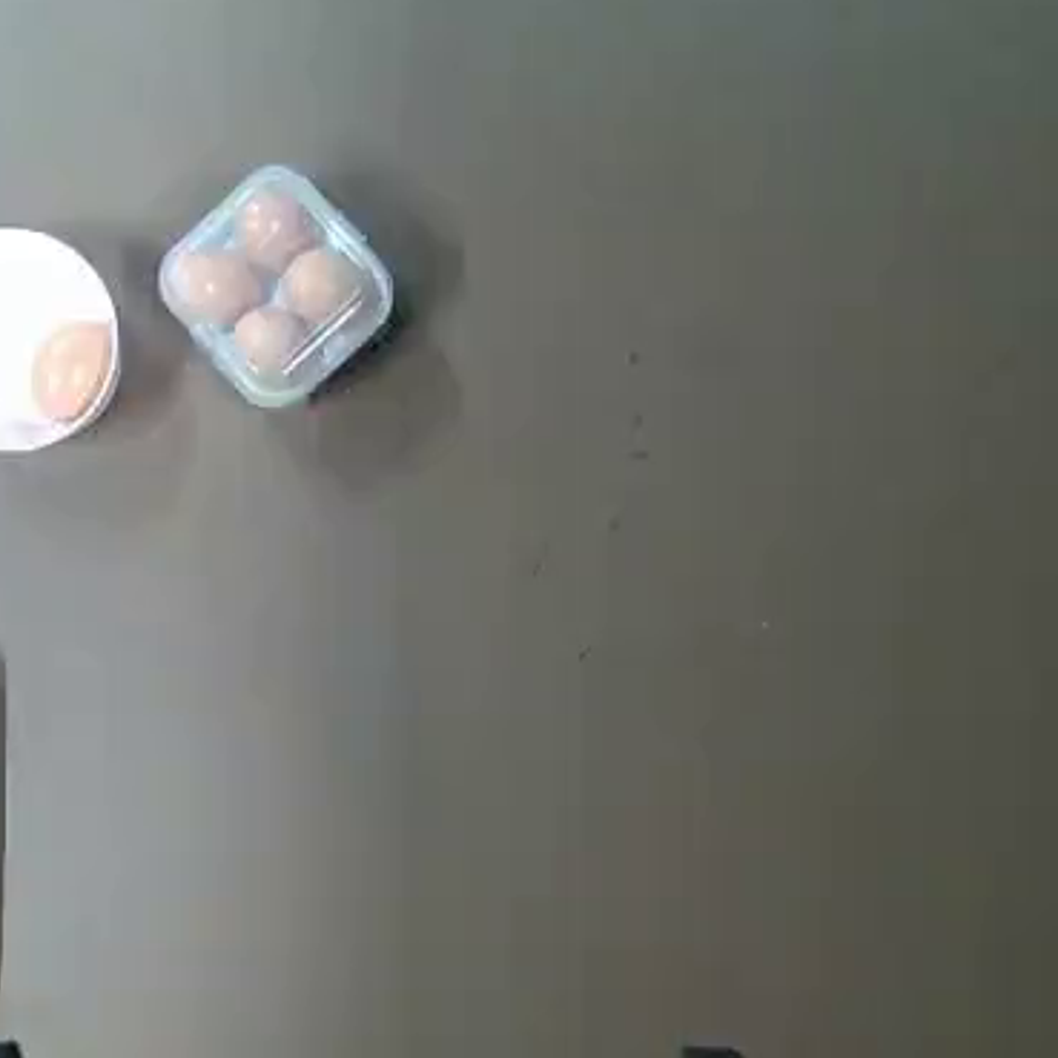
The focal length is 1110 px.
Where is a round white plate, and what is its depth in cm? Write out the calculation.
Pixel: (1, 288)
Opposite edges: (11, 227), (11, 451)
Size in the image = 451 - 227 = 224 px
Actual size ≈ 12.0 cm
Distance = focal length * actual size / size in the image = 1110 * 12.0 / 224 = 59.5 cm
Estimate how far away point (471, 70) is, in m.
0.618
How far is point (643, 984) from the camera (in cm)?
64.6
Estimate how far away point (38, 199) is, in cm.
63.0
